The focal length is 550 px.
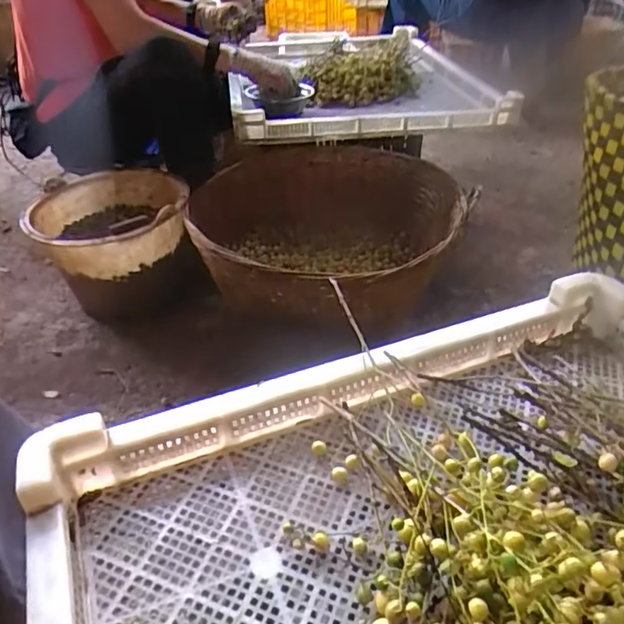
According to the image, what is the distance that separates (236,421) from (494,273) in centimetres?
84.6

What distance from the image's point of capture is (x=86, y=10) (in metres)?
1.158

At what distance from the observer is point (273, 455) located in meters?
0.482

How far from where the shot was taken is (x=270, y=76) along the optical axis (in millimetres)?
1185

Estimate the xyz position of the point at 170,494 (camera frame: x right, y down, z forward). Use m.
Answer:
(-0.116, 0.150, 0.453)

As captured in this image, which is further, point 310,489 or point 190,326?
point 190,326

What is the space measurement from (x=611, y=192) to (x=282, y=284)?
1.595ft

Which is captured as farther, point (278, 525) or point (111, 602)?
point (278, 525)

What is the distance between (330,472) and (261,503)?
0.205ft

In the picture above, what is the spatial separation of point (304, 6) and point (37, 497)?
2415 millimetres

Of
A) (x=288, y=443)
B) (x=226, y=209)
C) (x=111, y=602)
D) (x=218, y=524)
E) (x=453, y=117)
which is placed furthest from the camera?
(x=226, y=209)

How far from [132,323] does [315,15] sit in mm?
1841

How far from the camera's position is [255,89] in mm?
1225

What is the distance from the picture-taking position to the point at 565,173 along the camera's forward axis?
62.20 inches

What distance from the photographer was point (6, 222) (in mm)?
1378

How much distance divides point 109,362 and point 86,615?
677 millimetres

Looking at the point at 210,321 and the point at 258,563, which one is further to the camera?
the point at 210,321

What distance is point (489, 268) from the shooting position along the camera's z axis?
1183 millimetres

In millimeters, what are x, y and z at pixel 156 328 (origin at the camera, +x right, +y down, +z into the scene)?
(-314, 34, 1111)

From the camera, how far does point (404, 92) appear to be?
4.286ft

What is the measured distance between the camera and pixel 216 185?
1179 mm

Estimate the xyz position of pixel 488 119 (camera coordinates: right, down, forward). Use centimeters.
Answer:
(35.0, -38.3, 109.6)

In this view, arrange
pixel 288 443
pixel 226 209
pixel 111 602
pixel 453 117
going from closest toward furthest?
1. pixel 111 602
2. pixel 288 443
3. pixel 453 117
4. pixel 226 209
